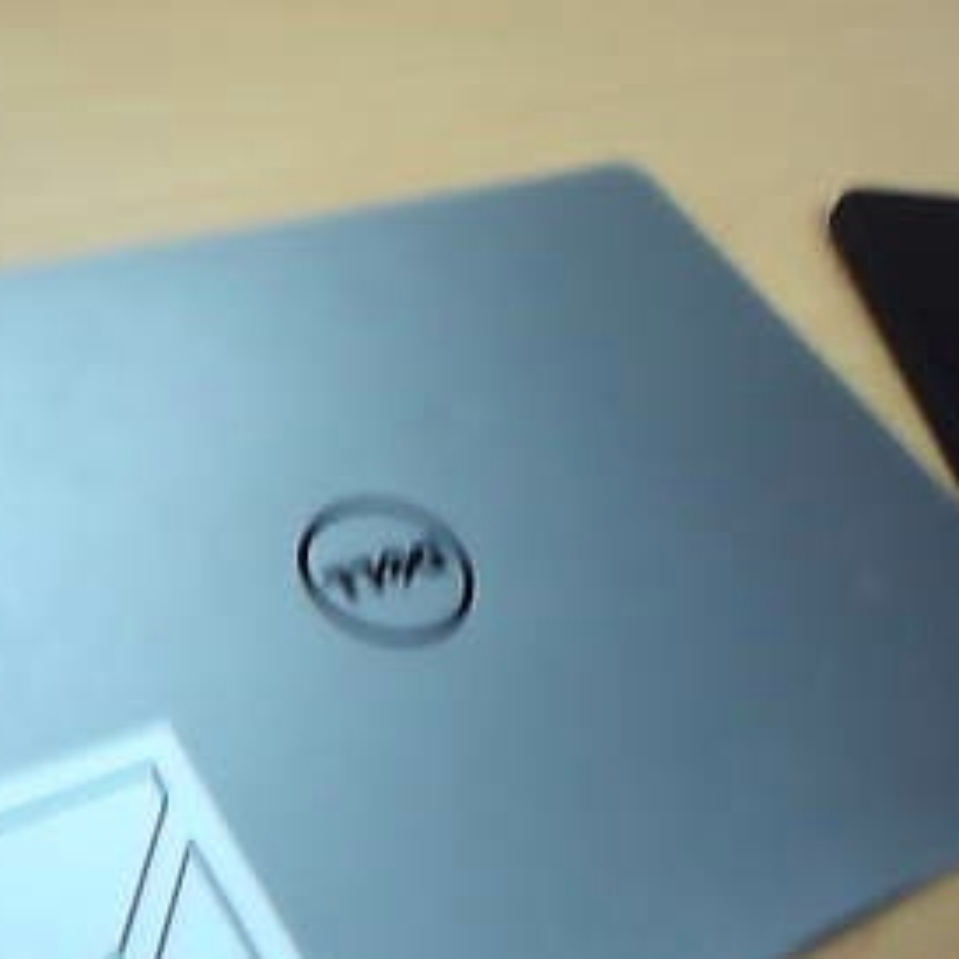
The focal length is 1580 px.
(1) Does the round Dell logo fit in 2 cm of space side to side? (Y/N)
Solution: N
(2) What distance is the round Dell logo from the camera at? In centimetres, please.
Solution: The round Dell logo sits about 35.1 cm away.
